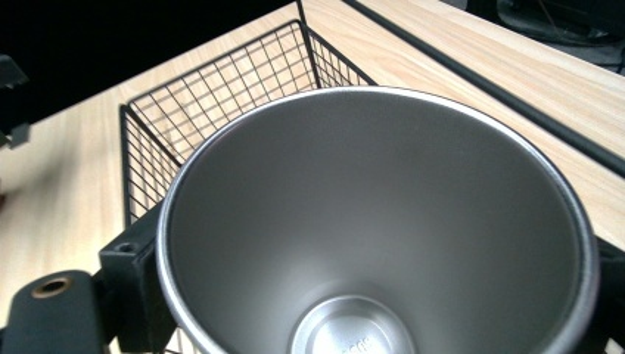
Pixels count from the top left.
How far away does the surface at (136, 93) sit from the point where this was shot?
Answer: 40.0 centimeters
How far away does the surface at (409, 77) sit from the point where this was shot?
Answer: 29.5 centimeters
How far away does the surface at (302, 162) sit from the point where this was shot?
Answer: 9.3 centimeters
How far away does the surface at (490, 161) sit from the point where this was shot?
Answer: 7.2 centimeters
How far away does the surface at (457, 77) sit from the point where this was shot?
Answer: 27.9 centimeters
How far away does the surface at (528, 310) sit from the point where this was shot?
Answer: 6.0 centimeters
